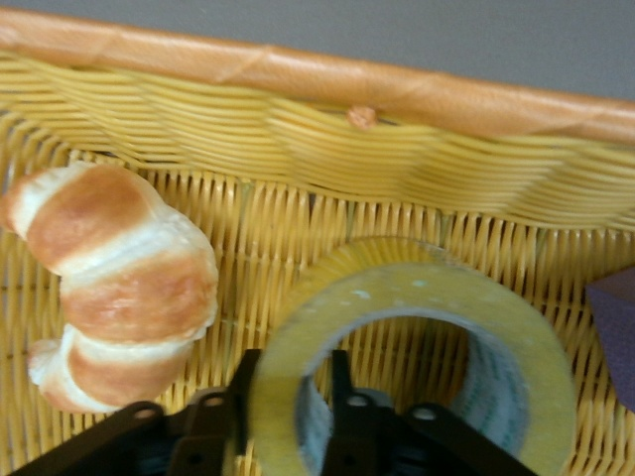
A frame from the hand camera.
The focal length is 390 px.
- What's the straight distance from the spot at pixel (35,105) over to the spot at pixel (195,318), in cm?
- about 9.5 cm
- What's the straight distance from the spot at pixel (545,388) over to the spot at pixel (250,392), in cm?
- about 9.6 cm
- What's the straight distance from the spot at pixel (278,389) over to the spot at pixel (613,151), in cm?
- about 12.2 cm
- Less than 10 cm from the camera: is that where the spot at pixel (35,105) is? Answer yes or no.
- no
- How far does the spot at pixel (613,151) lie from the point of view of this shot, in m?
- about 0.109 m
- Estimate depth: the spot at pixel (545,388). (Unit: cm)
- about 12.1 cm
